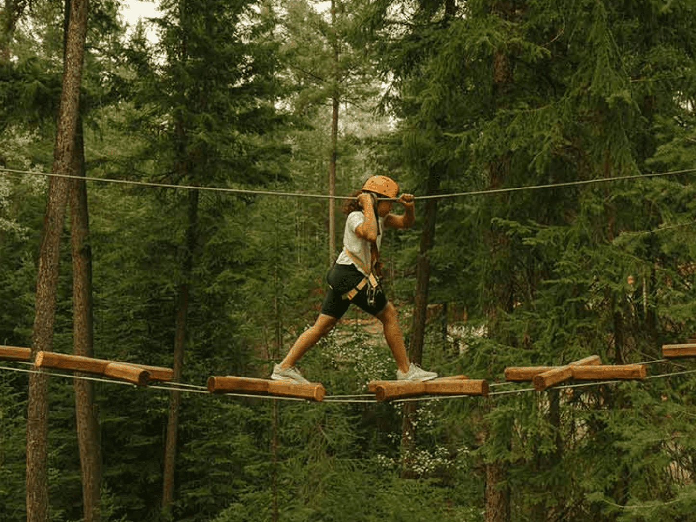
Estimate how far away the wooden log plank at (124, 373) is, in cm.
561.3
